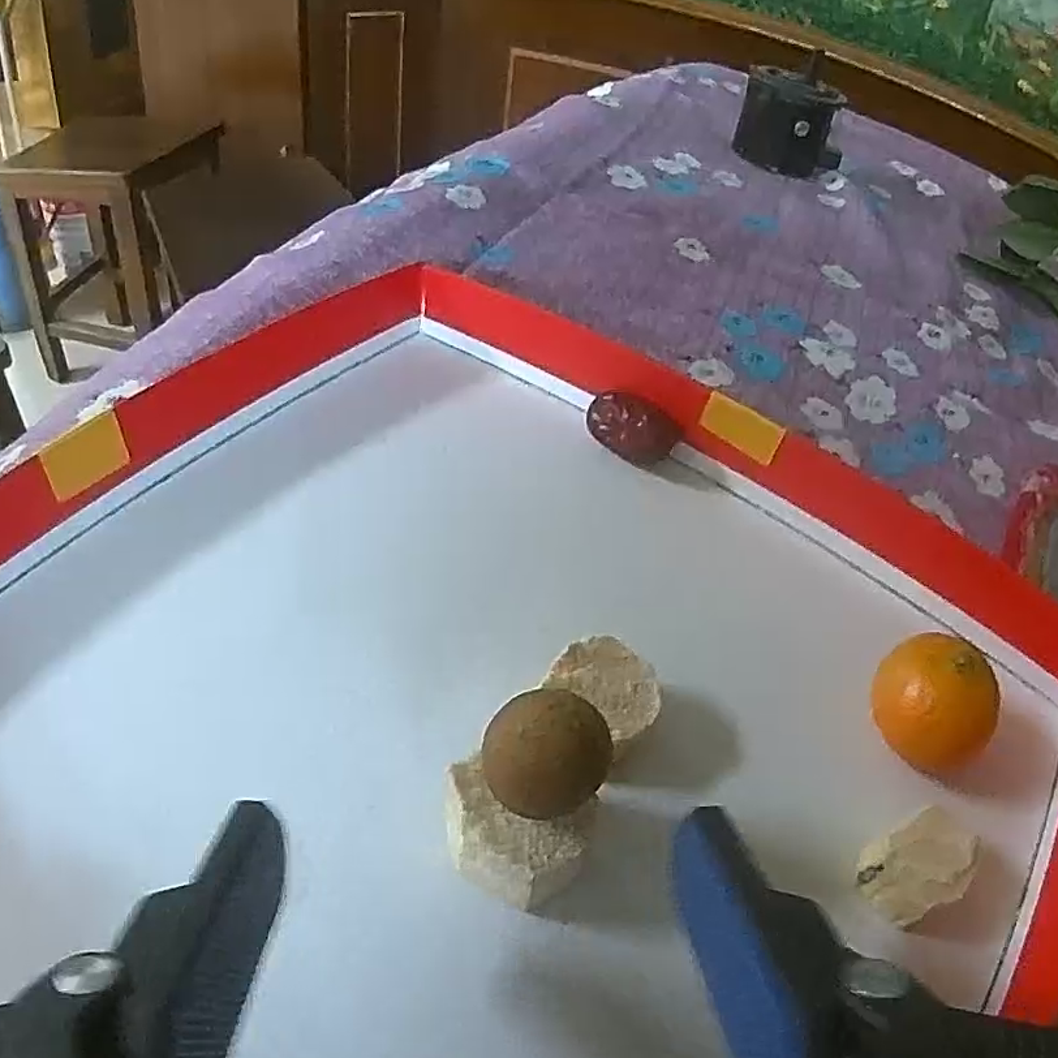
Question: The purple flowered cloth at (822, 300) is the goal: which vertical direction on screen gets the round brown walnut-like fruit at (547, 747) there?
Answer: Up

Question: In comparison to the purple flowered cloth at (822, 300), how is the round brown walnut-like fruit at (547, 747) placed relative to the camera: farther or closer?
Answer: Closer

Question: In this photo, with respect to the purple flowered cloth at (822, 300), does the round brown walnut-like fruit at (547, 747) appear left or right?
Answer: Left

Question: Given a 5 cm finger opening, is the round brown walnut-like fruit at (547, 747) too wide?
Answer: No

